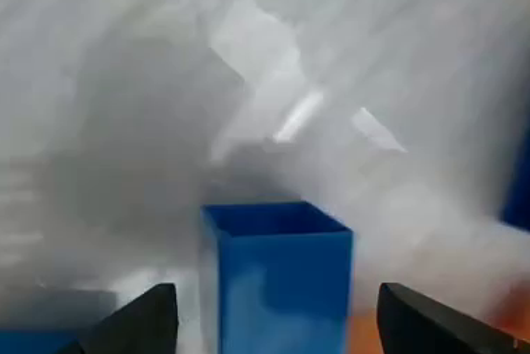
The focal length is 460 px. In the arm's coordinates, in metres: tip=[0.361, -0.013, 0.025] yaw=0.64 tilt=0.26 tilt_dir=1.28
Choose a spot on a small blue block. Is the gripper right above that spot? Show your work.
Small blue block: at (278, 347)
Where the gripper would land: (275, 308)
Error right in the image ≈ 0.001 m
Error up in the image ≈ -0.009 m
Image right, in the arm's axes = (cos(yaw), sin(yaw)) = (cos(0.64), sin(0.64)) = (0.802, 0.597)
Image up, in the arm's axes = (-sin(yaw), cos(yaw)) = (-0.597, 0.802)
Move = error right × image right + error up × image up = 0.001 × (0.802, 0.597) + (-0.009) × (-0.597, 0.802) = (0.006, -0.007) m
Goal = tip + move = (0.361, -0.013) + (0.006, -0.007) = (0.367, -0.020) m
Distance to move = √(0.006² + (-0.007)²) = 0.009 m
Lined up (within 0.02 m)? 0.009 < 0.02, so yes
